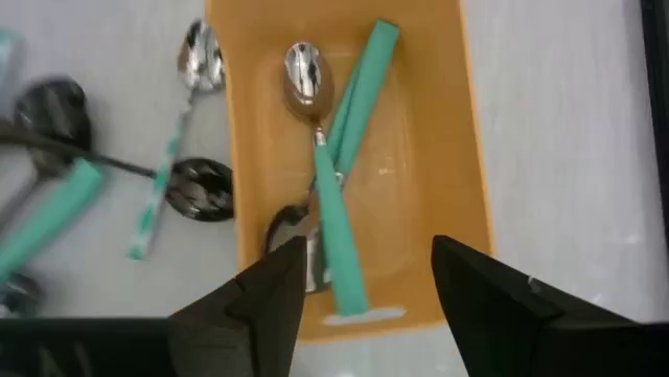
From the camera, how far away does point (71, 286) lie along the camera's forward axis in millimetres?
232

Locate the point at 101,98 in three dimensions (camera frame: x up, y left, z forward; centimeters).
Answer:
(6.6, 16.9, 24.2)

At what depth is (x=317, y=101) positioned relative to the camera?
0.230m

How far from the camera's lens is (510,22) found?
28.2 cm

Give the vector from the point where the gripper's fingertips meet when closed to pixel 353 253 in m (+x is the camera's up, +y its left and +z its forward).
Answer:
(-0.019, -0.001, 0.093)

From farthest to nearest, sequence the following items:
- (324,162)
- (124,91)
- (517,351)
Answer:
(124,91)
(324,162)
(517,351)

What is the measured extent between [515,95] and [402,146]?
0.357 ft

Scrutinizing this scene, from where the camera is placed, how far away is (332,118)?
0.252 m

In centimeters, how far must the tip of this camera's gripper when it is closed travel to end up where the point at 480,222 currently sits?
10.7

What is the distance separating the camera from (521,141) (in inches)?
10.84

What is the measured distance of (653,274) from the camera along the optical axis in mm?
278

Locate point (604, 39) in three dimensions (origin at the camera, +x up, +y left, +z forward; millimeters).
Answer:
(130, -233, 289)

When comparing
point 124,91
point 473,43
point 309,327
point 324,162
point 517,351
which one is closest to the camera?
point 517,351

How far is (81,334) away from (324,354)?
0.237 m

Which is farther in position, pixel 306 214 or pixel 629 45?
pixel 629 45

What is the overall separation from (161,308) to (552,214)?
308mm

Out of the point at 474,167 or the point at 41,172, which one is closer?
the point at 474,167

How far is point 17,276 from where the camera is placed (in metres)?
0.219

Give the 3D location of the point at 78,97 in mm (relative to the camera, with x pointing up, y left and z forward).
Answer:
(63, 174, 227)

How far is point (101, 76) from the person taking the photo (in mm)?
244

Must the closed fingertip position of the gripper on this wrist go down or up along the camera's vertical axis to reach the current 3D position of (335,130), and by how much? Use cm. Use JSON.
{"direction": "up", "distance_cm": 6.0}

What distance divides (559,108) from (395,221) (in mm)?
172

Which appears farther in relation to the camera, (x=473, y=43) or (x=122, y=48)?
(x=473, y=43)

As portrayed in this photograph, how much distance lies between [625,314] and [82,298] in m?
0.414

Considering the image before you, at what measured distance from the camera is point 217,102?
0.824ft

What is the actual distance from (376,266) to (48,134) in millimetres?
245

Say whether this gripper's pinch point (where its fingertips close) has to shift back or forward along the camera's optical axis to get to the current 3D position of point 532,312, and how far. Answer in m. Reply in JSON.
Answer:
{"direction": "back", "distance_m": 0.049}
